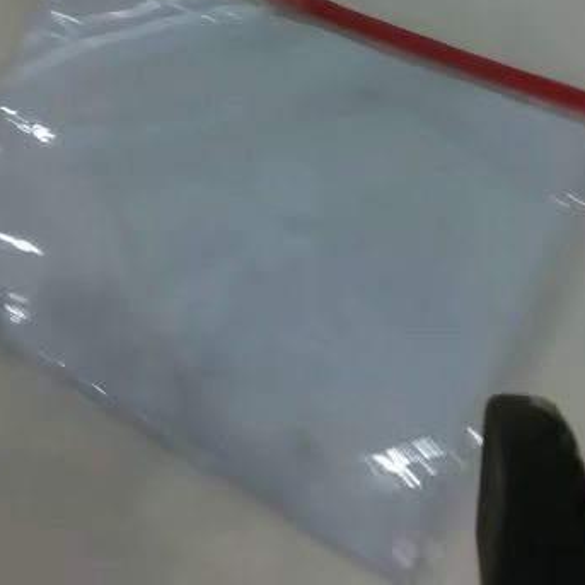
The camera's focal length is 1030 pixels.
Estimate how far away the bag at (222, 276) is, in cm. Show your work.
Real span ~ 23.0 cm
Opposite edges: (146, 431), (354, 10)
Apparent span = sqrt((354 - 146)**2 + (431 - 10)**2) = 470 px
Distance from the camera = focal length * real span / apparent span = 1030 * 23.0 / 470 = 50.4 cm
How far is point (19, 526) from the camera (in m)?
0.464
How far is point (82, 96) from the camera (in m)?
0.541
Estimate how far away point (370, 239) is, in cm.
47.8
